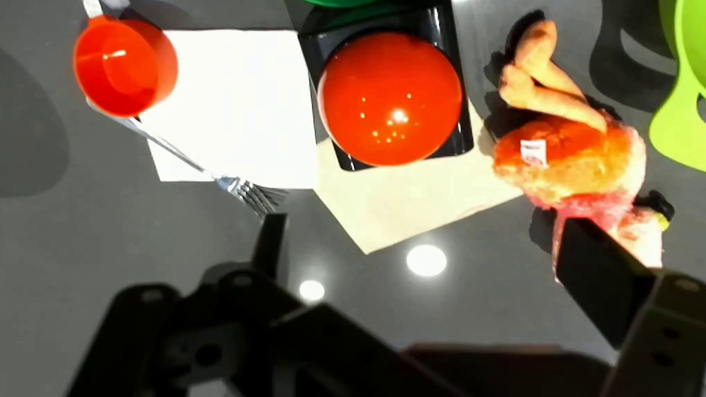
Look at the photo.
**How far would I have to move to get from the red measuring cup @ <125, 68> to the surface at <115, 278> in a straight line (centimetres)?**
roughly 29.8 centimetres

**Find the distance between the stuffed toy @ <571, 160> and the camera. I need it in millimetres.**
roughly 360 millimetres

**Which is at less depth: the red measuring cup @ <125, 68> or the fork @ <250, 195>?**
the red measuring cup

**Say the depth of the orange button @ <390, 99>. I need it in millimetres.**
roughly 292 millimetres

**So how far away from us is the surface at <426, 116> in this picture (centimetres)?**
roughly 29.9 centimetres

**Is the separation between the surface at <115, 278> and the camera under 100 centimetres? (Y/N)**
Y

